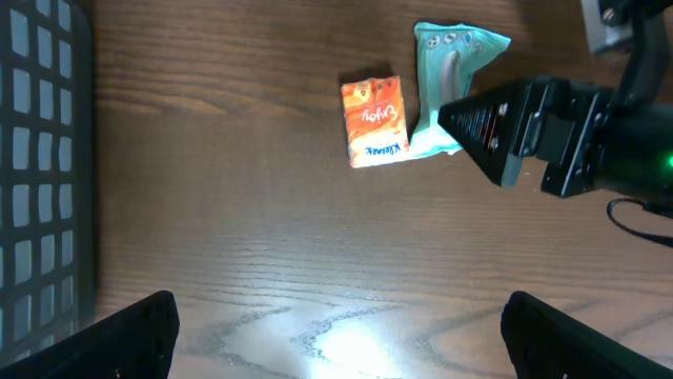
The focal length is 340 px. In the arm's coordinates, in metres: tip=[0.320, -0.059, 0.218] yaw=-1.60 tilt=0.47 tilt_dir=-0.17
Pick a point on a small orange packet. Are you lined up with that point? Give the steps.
Small orange packet: pixel (372, 96)
Going straight down, the gripper lands at: (321, 227)
Gap right in the image ≈ 0.043 m
Gap up in the image ≈ 0.116 m
Image right, in the arm's axes = (cos(yaw), sin(yaw)) = (cos(-1.60), sin(-1.60)) = (-0.029, -1.000)
Image up, in the arm's axes = (-sin(yaw), cos(yaw)) = (1.000, -0.029)
Move = gap right · image right + gap up · image up = 0.043 · (-0.029, -1.000) + 0.116 · (1.000, -0.029) = (0.115, -0.046) m
Target = tip + move = (0.320, -0.059) + (0.115, -0.046) = (0.435, -0.105) m
Distance to move = √(0.115² + (-0.046)²) = 0.124 m
Lined up (within 0.02 m)? 0.124 ≥ 0.02, so no
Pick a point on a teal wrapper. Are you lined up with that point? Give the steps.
Teal wrapper: pixel (459, 47)
Going straight down, the gripper lands at: (321, 227)
Gap right in the image ≈ 0.113 m
Gap up in the image ≈ 0.155 m
Image right, in the arm's axes = (cos(yaw), sin(yaw)) = (cos(-1.60), sin(-1.60)) = (-0.029, -1.000)
Image up, in the arm's axes = (-sin(yaw), cos(yaw)) = (1.000, -0.029)
Move = gap right · image right + gap up · image up = 0.113 · (-0.029, -1.000) + 0.155 · (1.000, -0.029) = (0.152, -0.117) m
Target = tip + move = (0.320, -0.059) + (0.152, -0.117) = (0.472, -0.176) m
Distance to move = √(0.152² + (-0.117)²) = 0.192 m
Lined up (within 0.02 m)? 0.192 ≥ 0.02, so no
